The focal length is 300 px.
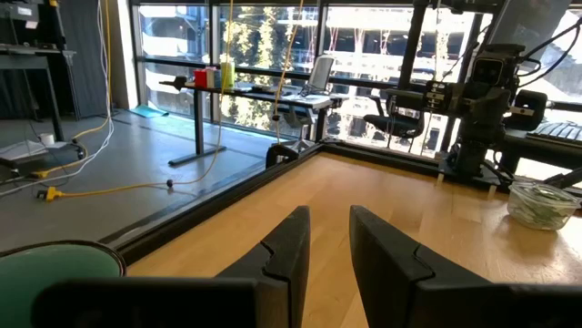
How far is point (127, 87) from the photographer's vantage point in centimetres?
432.4

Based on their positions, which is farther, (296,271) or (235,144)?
(235,144)

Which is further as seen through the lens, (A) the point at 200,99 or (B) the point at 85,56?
(B) the point at 85,56

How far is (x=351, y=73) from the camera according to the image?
3.035m

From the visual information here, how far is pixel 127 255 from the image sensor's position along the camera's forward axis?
33.8 centimetres

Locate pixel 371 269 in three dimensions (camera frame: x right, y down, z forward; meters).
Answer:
(0.021, 0.028, 0.079)

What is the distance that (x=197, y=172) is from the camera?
8.826 feet

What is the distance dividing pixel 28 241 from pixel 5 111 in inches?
90.70

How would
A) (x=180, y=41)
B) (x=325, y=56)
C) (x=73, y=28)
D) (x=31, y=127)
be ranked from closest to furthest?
1. (x=325, y=56)
2. (x=31, y=127)
3. (x=73, y=28)
4. (x=180, y=41)

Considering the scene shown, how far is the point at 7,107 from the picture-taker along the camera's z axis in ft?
9.932

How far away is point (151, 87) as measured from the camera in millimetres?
4513

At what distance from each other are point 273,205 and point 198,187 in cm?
204.8

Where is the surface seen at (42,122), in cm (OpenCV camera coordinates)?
(-269.6, -47.7, 312.2)

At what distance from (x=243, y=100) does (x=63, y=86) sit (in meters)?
2.197

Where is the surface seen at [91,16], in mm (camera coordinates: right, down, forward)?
(-2539, -1881, 3653)

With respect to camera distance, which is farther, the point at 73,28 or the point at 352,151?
the point at 73,28

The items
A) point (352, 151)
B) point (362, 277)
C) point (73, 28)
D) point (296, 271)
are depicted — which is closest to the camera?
point (296, 271)

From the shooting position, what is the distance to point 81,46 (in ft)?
11.893

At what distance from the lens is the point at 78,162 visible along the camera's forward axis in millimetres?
2666

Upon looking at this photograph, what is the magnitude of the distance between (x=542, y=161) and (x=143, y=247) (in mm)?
1066

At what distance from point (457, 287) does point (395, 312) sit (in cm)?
2.5

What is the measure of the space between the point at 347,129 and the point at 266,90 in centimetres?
122.0

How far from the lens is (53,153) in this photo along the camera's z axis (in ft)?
8.306
